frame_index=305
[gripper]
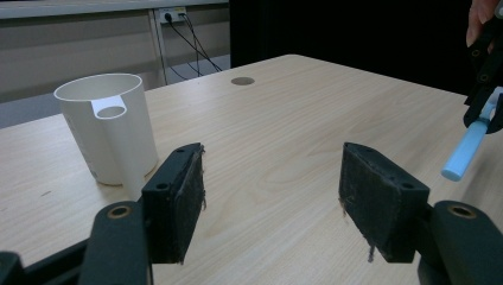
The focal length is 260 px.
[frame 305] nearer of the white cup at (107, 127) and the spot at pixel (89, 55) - the white cup at (107, 127)
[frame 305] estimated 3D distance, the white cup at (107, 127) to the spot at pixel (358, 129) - 316mm
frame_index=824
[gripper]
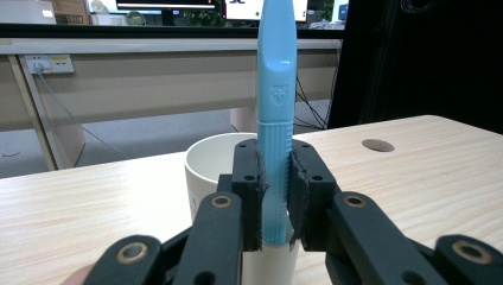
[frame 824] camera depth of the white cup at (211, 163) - 195mm
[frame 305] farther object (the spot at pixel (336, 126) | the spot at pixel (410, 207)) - the spot at pixel (336, 126)
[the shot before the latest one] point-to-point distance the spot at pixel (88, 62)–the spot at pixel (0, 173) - 1361mm
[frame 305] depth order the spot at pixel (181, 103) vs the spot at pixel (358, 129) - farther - the spot at pixel (181, 103)
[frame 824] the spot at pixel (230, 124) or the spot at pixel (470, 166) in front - the spot at pixel (470, 166)
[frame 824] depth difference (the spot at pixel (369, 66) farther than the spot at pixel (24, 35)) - 558mm
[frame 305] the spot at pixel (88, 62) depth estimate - 1407mm
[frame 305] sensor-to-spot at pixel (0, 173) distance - 290mm
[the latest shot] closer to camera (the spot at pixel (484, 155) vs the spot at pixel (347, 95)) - the spot at pixel (484, 155)
